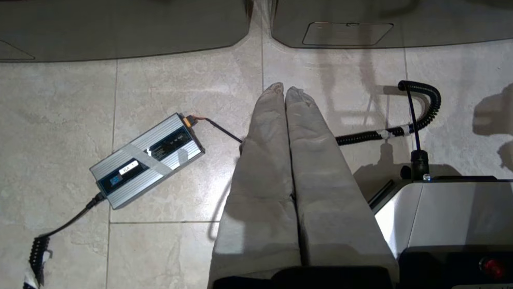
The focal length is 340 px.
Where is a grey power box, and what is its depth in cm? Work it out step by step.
Location: (166, 148)
Opposite edges: (101, 190), (192, 131)
Apparent size = √((192 − 101)² + (190 − 131)²) = 108 px
Actual size ≈ 21.8 cm
Depth = focal length × actual size ÷ apparent size = 340 × 21.8 ÷ 108 = 68.6 cm
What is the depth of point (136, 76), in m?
0.772
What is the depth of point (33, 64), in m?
0.775
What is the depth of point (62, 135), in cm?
75.3
